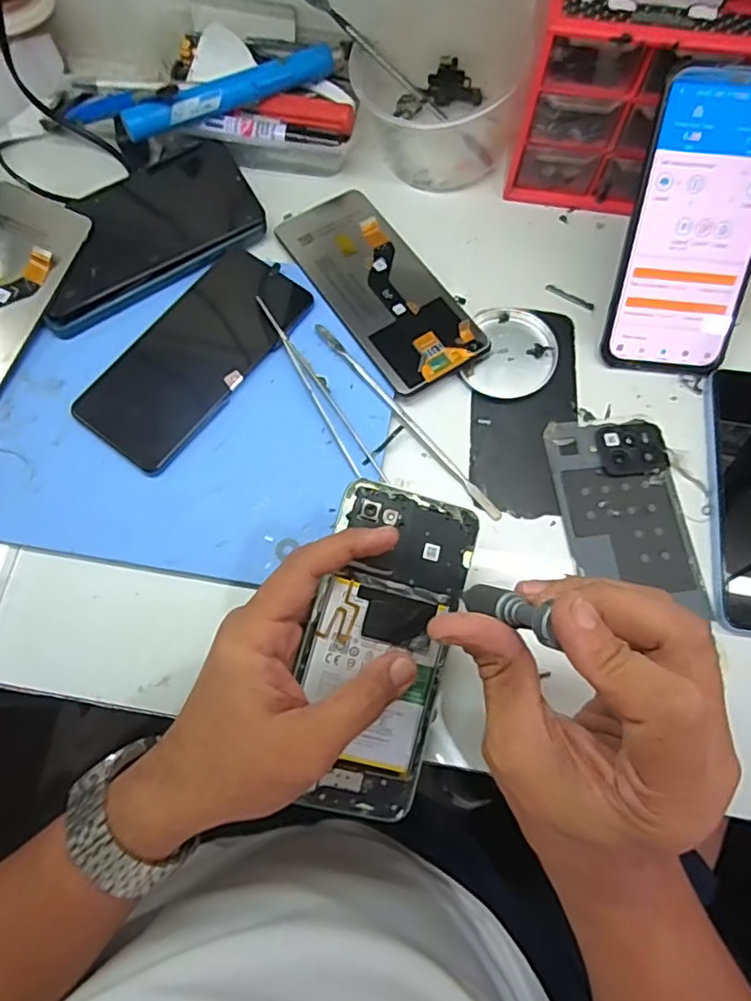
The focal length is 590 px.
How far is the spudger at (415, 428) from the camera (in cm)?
37.0
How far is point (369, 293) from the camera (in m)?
0.40
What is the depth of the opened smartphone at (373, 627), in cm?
30.1
